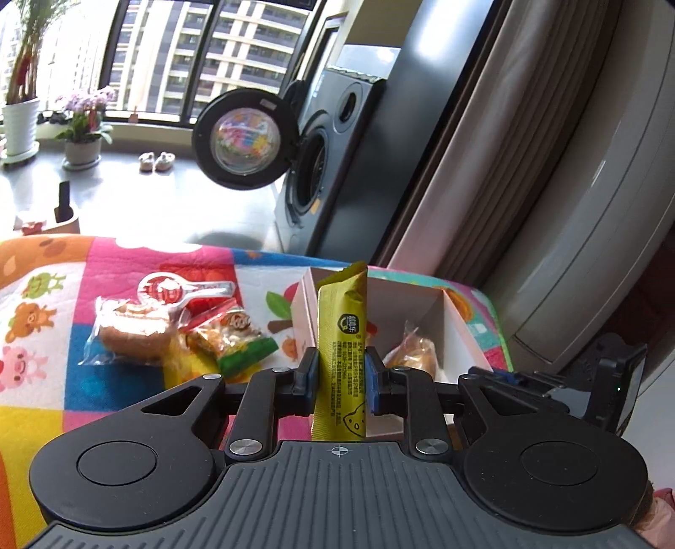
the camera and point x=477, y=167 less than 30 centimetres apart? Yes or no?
no

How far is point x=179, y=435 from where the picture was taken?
5.9 centimetres

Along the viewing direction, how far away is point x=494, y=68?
44.3 centimetres

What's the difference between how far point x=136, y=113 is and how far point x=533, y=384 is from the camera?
135.6 centimetres

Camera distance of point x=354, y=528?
3.9 centimetres

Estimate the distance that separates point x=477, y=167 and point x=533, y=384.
42.7 centimetres

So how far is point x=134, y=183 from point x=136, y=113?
67.2 centimetres

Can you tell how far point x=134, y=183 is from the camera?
144.4 centimetres

